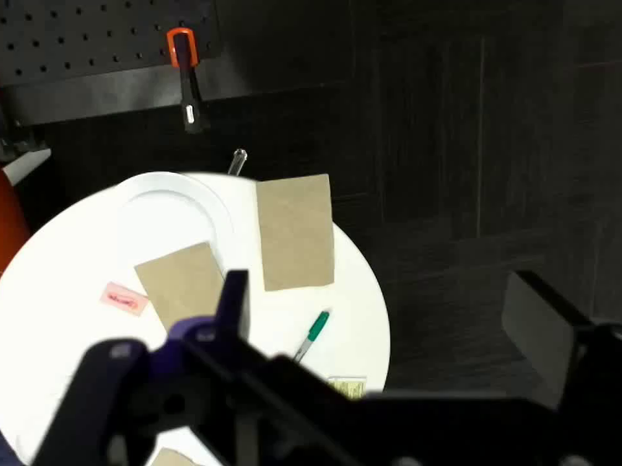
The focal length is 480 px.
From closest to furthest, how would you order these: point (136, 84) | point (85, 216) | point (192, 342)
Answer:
point (192, 342)
point (136, 84)
point (85, 216)

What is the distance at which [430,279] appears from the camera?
1.604m

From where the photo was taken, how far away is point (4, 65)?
0.486 metres

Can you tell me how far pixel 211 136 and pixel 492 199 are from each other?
0.908 meters

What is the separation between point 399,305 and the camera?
1.609 metres

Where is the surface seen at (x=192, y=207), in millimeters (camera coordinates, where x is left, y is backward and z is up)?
(160, -634, 34)

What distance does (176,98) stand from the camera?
538 millimetres

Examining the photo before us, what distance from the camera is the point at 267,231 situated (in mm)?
665

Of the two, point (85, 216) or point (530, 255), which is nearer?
point (85, 216)

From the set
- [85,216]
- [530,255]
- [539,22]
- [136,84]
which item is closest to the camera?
[136,84]

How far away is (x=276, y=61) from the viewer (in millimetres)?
547

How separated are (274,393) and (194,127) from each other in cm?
47.6

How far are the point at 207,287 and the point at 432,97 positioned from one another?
102.7 centimetres

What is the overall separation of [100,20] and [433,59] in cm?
110.1

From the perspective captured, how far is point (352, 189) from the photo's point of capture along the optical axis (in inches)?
57.62

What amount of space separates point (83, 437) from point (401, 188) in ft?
4.782

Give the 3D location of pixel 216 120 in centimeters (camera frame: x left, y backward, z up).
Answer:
(26.6, -131.8, 31.6)

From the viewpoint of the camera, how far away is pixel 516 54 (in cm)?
143.4

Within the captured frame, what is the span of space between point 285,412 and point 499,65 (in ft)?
5.103

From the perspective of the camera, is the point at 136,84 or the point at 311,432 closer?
the point at 311,432

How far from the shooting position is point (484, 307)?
1.678 m

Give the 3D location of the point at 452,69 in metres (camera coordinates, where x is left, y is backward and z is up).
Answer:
(-0.410, -1.411, 0.477)
